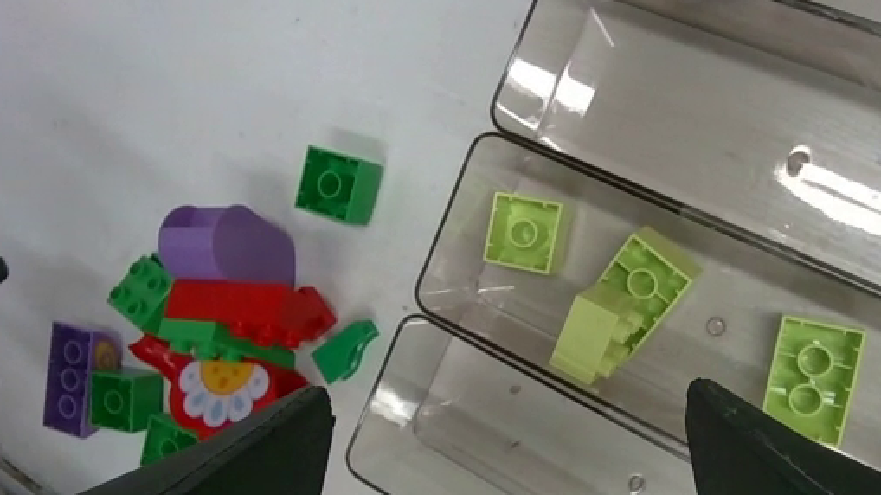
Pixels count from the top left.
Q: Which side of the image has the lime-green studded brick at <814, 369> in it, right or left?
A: right
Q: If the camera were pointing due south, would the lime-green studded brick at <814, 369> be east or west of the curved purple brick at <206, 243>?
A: west
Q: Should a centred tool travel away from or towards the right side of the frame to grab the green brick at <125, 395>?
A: away from
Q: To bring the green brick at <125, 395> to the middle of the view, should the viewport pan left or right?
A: left
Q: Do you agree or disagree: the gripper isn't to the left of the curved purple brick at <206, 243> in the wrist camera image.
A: agree
